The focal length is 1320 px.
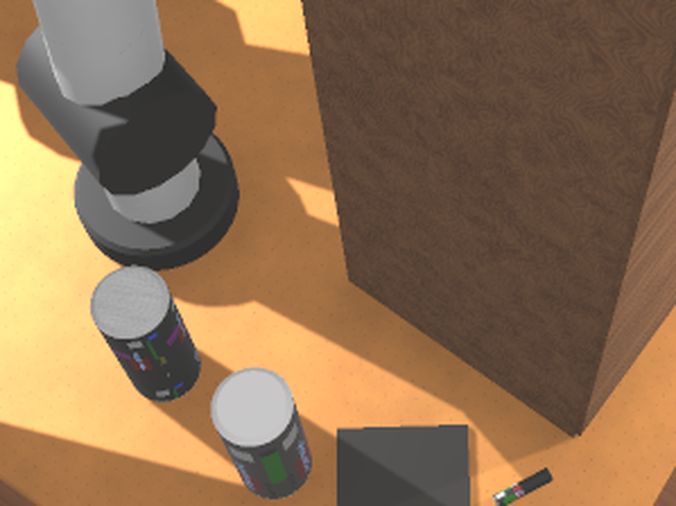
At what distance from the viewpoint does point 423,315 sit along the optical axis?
3.212 ft

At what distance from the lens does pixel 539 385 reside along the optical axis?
3.045 ft

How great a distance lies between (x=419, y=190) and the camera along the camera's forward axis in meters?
0.802

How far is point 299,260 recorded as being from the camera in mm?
1048

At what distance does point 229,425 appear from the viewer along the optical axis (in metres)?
0.853
